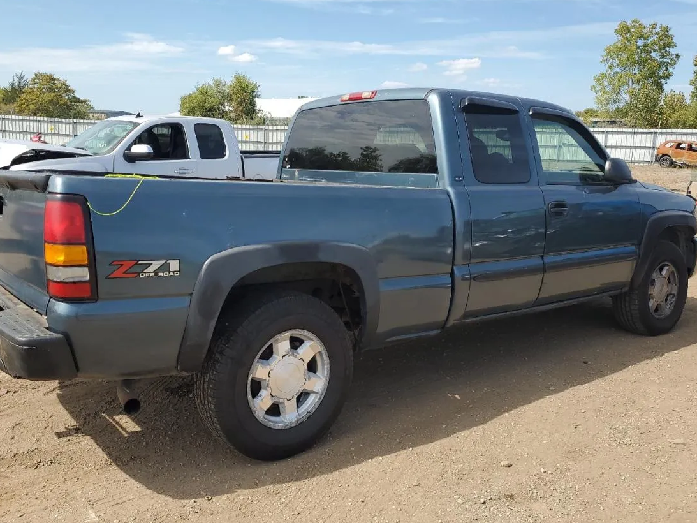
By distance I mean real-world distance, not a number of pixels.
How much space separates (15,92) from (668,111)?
237 feet

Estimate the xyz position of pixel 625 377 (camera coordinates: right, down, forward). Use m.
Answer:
(1.99, 0.83, 4.66)

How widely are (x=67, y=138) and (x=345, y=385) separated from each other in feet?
99.7

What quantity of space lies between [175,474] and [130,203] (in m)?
1.39

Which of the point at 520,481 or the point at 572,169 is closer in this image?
the point at 520,481

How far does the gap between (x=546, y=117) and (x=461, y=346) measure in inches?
75.7

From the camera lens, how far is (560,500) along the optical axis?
304cm

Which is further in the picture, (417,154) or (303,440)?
(417,154)

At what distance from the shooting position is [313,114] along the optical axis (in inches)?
193

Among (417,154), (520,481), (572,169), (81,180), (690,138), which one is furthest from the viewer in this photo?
(690,138)

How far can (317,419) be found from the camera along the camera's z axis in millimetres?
3377

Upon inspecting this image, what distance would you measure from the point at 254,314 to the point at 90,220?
89cm

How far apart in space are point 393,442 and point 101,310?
1.77m

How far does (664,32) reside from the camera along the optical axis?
152 ft

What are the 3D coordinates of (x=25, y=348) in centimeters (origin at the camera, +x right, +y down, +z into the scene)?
(-134, 36, 260)

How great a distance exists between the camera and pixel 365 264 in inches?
135

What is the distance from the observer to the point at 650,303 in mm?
5626

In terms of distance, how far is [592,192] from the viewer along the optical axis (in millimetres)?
4880

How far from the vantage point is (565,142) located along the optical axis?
4956 millimetres

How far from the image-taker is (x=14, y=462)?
3192 mm

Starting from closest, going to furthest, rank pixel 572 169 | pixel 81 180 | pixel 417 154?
pixel 81 180, pixel 417 154, pixel 572 169

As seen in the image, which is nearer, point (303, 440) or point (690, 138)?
point (303, 440)

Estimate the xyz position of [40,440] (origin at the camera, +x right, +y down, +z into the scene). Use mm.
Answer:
(-1671, 970, 3420)
